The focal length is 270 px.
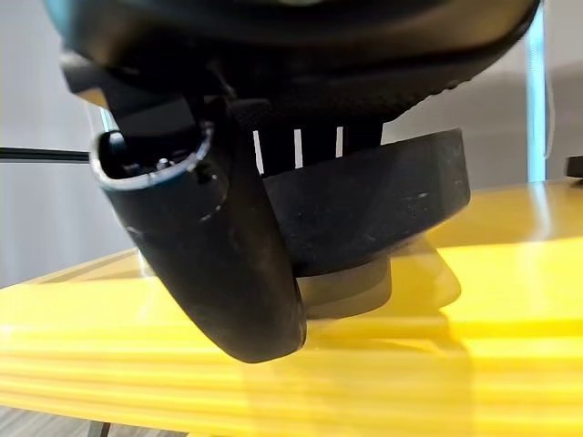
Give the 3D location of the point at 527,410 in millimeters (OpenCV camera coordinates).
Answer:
(76, 58, 87)

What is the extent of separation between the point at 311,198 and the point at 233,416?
0.310ft

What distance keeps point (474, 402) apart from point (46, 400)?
200 millimetres

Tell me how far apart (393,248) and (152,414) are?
12.6 centimetres

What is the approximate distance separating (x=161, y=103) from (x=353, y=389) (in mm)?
109

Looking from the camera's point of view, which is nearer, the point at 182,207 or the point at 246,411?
the point at 182,207

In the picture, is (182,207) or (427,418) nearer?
(182,207)

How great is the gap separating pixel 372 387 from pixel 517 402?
45 millimetres

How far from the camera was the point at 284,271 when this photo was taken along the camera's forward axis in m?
0.08

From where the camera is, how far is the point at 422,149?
83 mm

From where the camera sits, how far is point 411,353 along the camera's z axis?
9.7cm

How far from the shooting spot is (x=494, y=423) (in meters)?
0.09

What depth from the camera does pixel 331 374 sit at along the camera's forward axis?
4.10 inches

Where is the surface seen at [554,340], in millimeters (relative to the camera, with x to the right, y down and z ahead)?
(85, 36, 87)

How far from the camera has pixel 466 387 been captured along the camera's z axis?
0.09 metres

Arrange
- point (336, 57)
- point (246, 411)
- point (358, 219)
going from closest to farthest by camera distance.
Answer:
point (336, 57)
point (358, 219)
point (246, 411)

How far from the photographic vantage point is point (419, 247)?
17.9 centimetres

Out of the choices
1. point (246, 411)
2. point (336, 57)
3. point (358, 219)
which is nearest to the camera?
point (336, 57)

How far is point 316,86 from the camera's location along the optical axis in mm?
57

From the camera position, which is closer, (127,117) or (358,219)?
(127,117)

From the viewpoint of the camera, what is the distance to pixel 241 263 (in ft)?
0.22

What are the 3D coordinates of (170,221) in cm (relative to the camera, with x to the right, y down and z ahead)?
(-2.4, -0.1, 5.5)

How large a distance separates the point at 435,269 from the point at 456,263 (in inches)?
0.59
